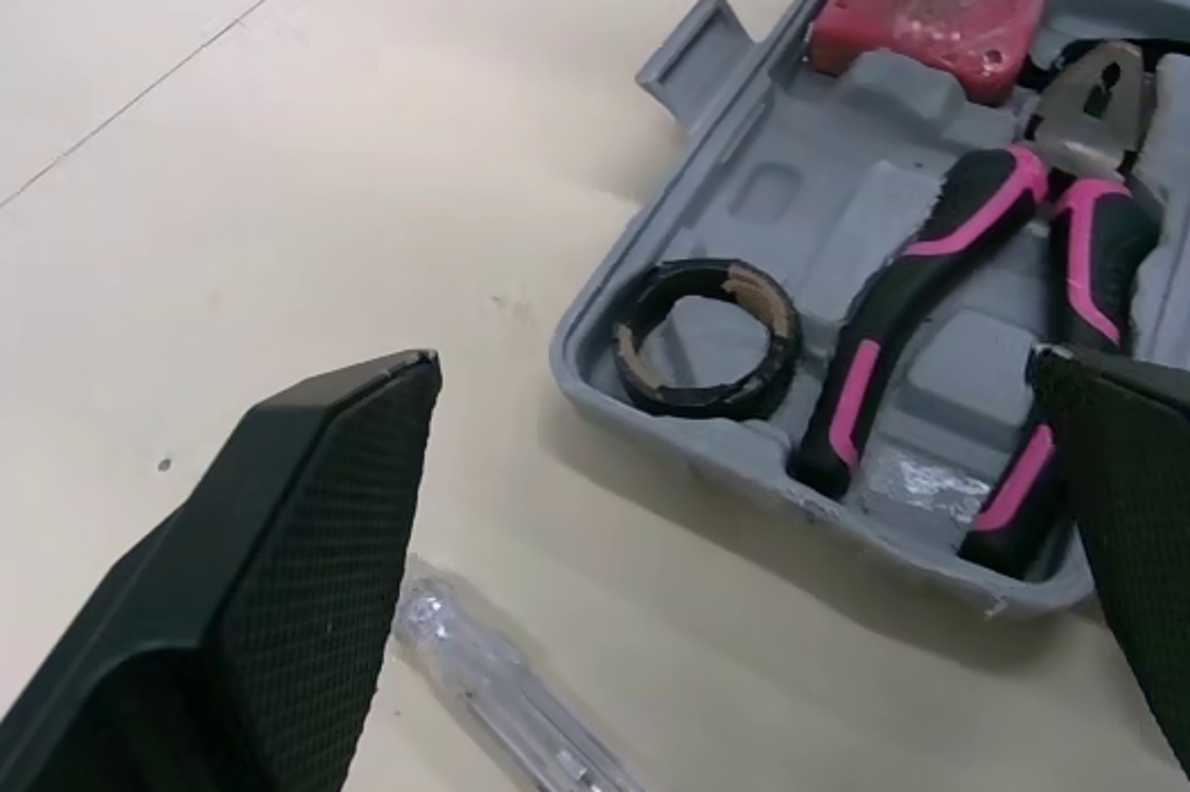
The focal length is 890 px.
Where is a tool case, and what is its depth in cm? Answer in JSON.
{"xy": [809, 174], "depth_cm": 23.7}
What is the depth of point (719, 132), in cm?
24.0
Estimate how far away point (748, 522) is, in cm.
18.5
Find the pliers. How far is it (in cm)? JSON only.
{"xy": [1089, 125], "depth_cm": 23.2}
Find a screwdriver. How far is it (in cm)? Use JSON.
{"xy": [461, 655], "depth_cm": 17.1}
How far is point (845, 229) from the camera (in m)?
0.220
